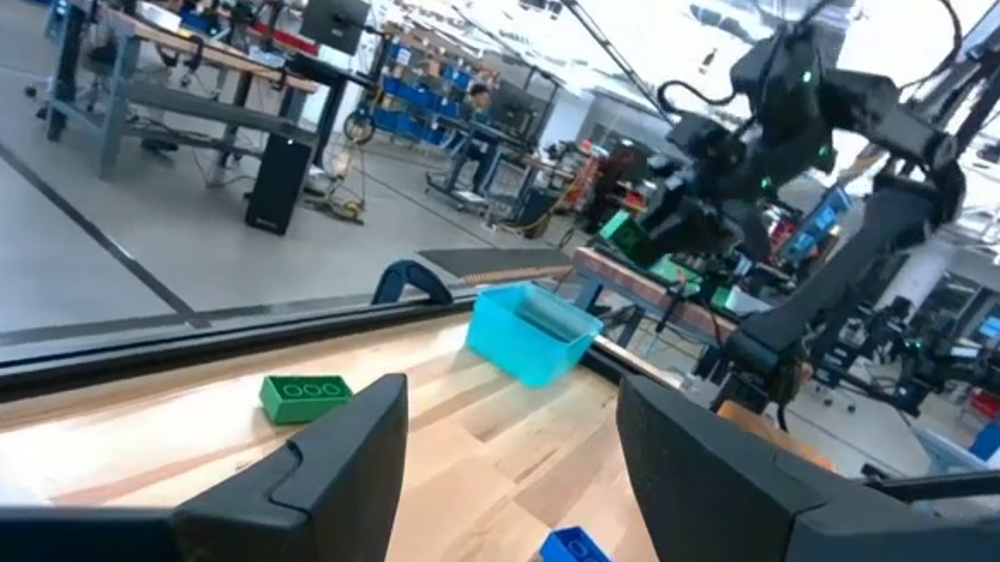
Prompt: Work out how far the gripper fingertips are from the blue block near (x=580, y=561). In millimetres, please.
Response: 308 millimetres away.

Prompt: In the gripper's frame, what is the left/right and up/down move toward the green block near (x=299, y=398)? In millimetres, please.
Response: Shift 136 millimetres left and 145 millimetres down.

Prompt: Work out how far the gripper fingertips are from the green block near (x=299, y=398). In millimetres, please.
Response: 326 millimetres away.

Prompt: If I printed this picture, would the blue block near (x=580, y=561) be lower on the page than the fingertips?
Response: Yes.

